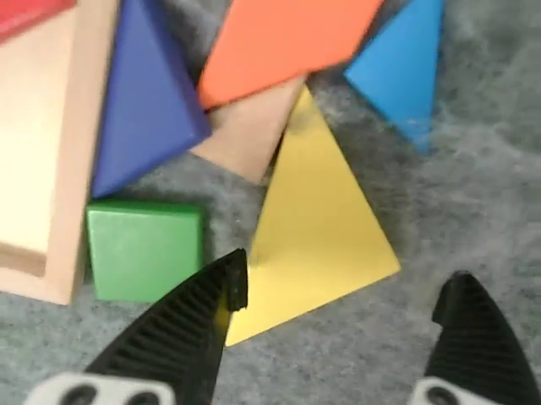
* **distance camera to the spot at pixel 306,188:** 12.2 cm
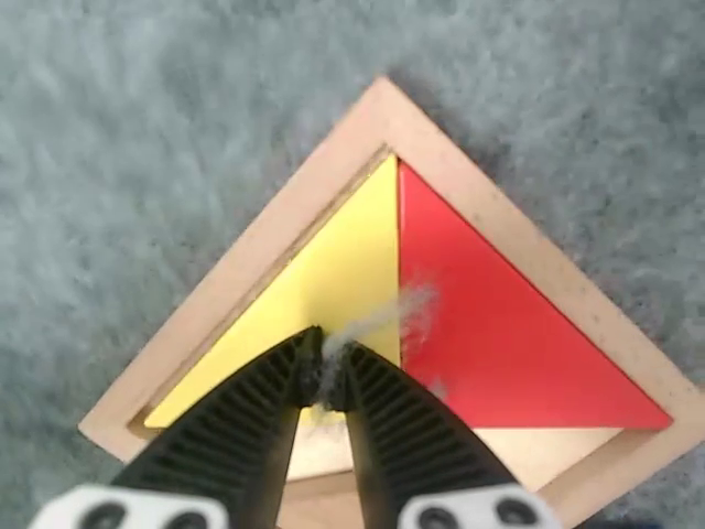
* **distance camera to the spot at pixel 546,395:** 13.1 cm
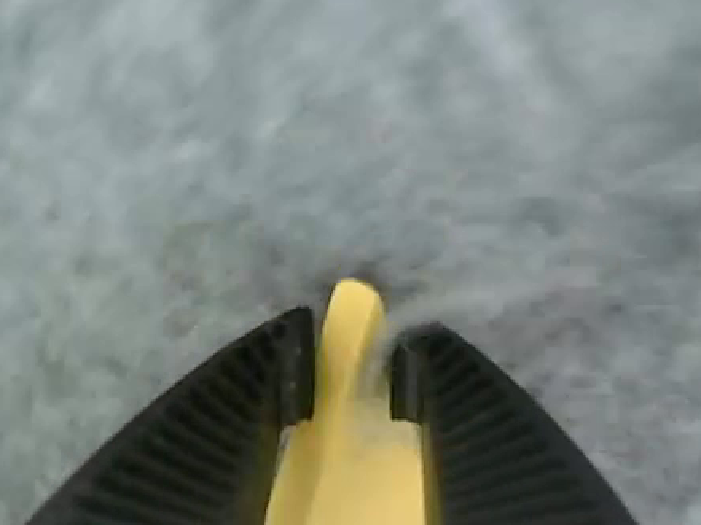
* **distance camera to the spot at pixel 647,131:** 12.1 cm
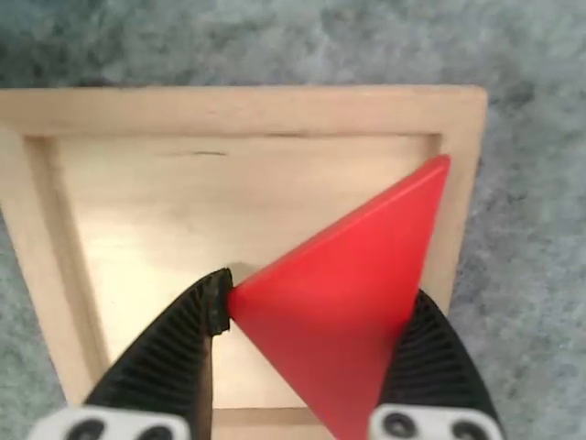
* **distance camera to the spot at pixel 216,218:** 12.9 cm
